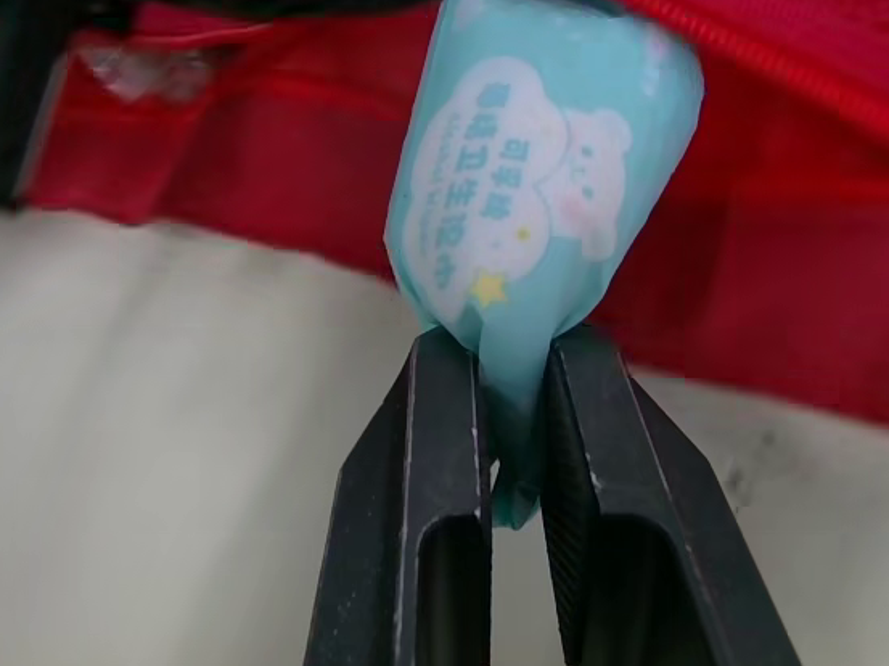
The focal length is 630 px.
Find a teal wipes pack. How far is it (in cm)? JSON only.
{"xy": [558, 106], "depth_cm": 7.7}
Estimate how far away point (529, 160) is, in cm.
7.5
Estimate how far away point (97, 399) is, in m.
0.165
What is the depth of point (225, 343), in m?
0.158
